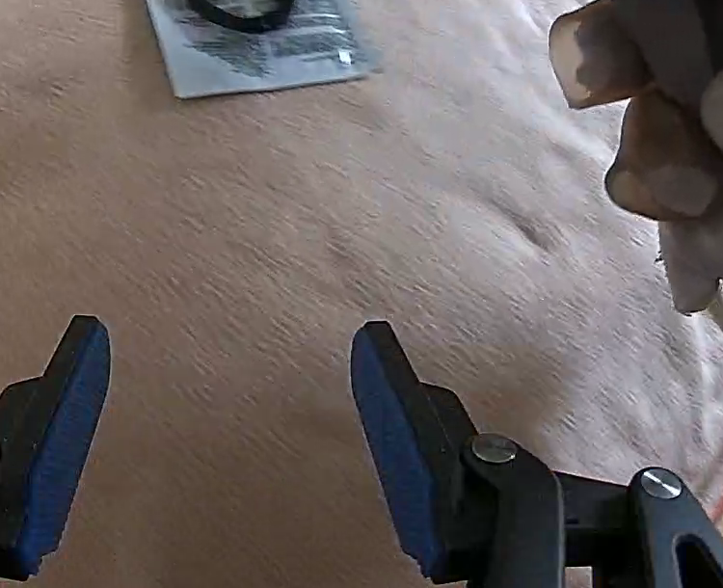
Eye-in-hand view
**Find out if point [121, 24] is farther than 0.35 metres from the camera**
Nope.

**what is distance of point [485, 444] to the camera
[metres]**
0.087 metres.

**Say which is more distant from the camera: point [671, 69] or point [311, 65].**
Point [311, 65].

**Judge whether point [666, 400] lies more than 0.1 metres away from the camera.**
Yep.

